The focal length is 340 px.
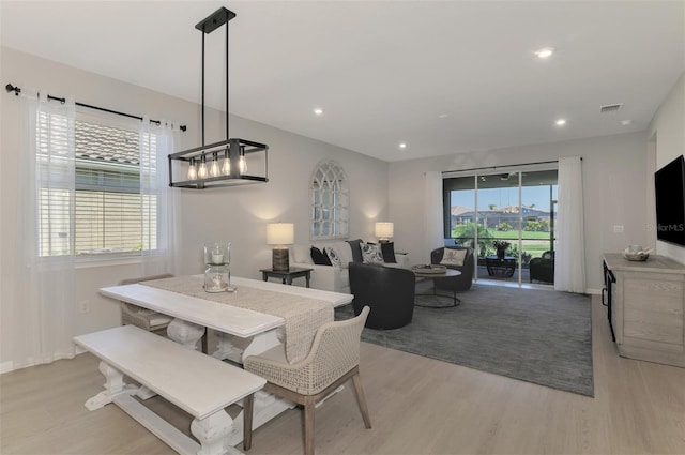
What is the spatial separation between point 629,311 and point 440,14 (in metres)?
3.05

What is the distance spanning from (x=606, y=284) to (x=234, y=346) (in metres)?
4.40

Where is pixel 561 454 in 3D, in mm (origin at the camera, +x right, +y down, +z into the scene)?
(1187, 1231, 1863)

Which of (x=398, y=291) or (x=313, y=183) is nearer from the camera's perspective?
(x=398, y=291)

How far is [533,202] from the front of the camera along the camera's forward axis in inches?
255

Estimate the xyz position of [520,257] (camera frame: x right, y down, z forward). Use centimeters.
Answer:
(344, 58, 663)

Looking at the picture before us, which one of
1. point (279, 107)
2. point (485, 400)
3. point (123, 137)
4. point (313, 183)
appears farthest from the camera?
point (313, 183)

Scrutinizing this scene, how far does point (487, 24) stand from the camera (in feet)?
8.05

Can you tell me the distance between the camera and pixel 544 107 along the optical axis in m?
4.21

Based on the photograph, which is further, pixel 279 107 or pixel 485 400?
pixel 279 107

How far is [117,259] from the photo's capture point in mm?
3479

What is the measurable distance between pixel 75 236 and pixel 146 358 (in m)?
1.82

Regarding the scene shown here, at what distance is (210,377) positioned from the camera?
1819 millimetres

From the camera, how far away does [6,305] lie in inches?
112

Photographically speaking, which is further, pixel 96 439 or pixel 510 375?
pixel 510 375

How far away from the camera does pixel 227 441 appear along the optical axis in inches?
75.0

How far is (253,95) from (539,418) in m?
3.89

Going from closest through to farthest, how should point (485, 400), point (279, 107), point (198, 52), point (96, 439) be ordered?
1. point (96, 439)
2. point (485, 400)
3. point (198, 52)
4. point (279, 107)

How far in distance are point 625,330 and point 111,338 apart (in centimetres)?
430

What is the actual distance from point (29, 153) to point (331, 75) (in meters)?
2.70

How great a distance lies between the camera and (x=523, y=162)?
6344mm

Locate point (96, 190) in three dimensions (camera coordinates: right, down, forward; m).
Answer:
(-2.41, -0.37, 3.37)

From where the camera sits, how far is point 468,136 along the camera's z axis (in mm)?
5590
